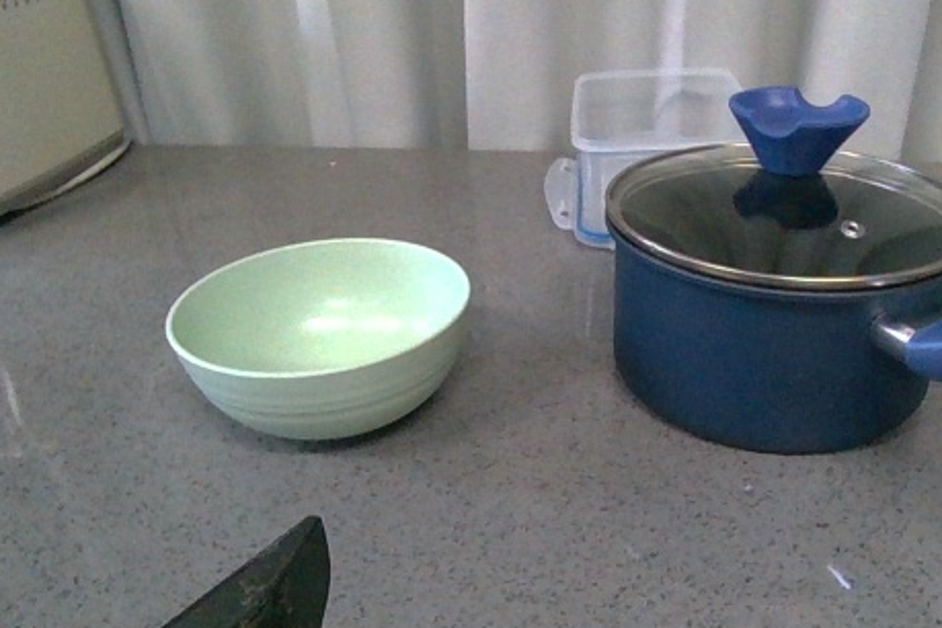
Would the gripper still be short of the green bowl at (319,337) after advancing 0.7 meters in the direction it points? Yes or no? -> no
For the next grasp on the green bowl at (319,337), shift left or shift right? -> Left for the green bowl at (319,337).
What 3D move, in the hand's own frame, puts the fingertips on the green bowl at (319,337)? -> Move the gripper 0.149 meters to the left, 0.138 meters down and 0.304 meters forward.
